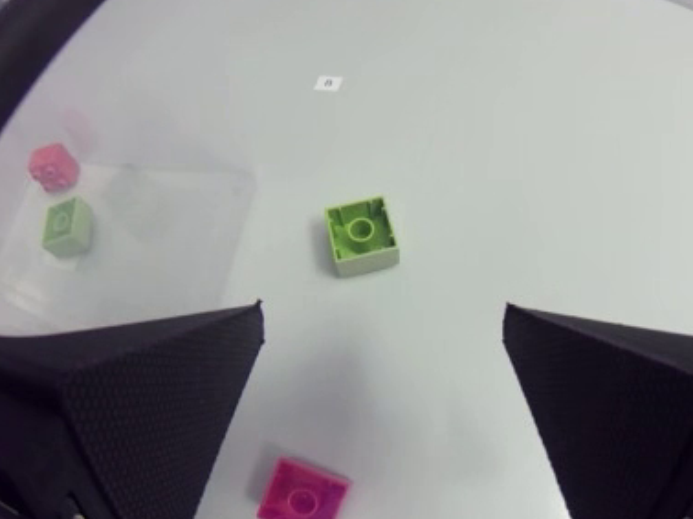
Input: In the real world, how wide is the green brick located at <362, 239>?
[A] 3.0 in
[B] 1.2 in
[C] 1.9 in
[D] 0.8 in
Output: [B] 1.2 in
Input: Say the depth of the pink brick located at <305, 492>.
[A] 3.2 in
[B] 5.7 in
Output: [B] 5.7 in
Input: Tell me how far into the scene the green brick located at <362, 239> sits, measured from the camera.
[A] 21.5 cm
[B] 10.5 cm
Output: [A] 21.5 cm
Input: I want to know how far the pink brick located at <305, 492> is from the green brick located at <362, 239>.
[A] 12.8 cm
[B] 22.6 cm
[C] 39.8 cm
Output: [A] 12.8 cm
